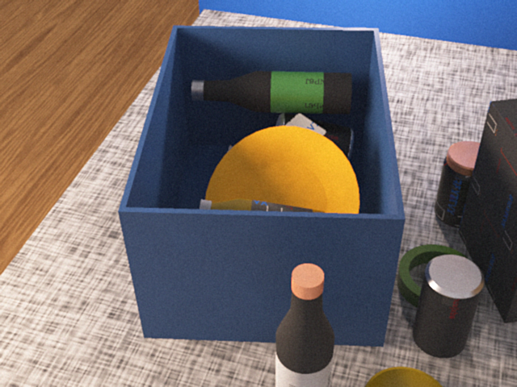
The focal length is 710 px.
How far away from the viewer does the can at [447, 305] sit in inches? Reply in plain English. The depth of the can at [447, 305] is 31.2 inches.
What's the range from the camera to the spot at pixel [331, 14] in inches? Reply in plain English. From the viewpoint of this photo, the spot at pixel [331, 14] is 57.5 inches away.
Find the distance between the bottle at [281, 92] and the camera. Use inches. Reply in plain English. The depth of the bottle at [281, 92] is 39.7 inches.
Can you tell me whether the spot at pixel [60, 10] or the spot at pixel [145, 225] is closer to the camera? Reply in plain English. Depth-wise, of the spot at pixel [60, 10] and the spot at pixel [145, 225], the nearer is the spot at pixel [145, 225].
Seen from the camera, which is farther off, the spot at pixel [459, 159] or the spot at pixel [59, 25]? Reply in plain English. Seen from the camera, of the spot at pixel [459, 159] and the spot at pixel [59, 25] the further one is the spot at pixel [59, 25].
